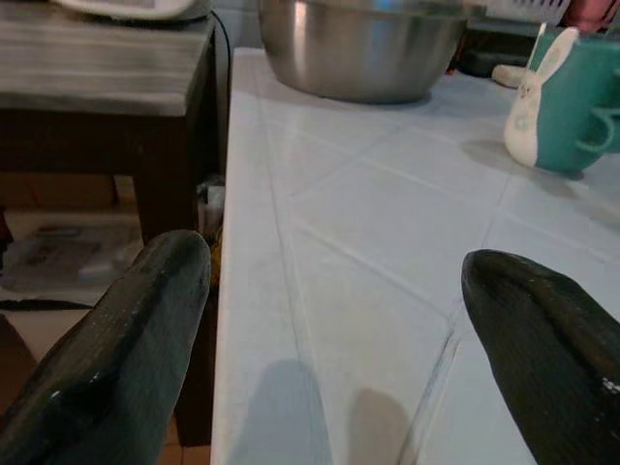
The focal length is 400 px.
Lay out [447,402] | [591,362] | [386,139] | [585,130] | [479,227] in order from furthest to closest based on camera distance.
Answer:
[386,139] > [585,130] > [479,227] > [447,402] > [591,362]

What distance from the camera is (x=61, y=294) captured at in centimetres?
80.1

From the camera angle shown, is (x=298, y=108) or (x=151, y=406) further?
(x=298, y=108)

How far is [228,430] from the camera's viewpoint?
0.387 feet

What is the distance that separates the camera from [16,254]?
0.857m

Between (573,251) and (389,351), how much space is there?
146mm

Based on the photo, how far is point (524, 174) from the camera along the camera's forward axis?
1.026 feet

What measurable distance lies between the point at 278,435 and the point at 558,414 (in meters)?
0.079

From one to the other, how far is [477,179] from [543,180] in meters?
0.058

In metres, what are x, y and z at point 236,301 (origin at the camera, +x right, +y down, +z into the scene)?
(-0.031, 0.027, 0.163)

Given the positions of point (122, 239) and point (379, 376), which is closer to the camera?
point (379, 376)

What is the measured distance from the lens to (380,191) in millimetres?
262

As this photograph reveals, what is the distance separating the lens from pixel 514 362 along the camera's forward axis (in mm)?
78

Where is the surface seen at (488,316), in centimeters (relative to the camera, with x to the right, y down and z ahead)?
(3.9, 1.8, 8.9)

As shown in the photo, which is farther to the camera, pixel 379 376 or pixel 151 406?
pixel 379 376

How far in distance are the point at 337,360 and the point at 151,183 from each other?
0.374m

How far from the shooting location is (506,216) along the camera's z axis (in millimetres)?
252

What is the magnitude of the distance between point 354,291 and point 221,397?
7.4cm

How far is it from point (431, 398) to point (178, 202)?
1.317ft

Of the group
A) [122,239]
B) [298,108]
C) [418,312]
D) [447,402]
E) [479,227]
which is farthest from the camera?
[122,239]

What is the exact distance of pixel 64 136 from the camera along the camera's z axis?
390 millimetres

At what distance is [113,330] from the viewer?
61mm

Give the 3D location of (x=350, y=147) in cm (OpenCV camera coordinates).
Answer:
(3.0, -7.1, 32.3)
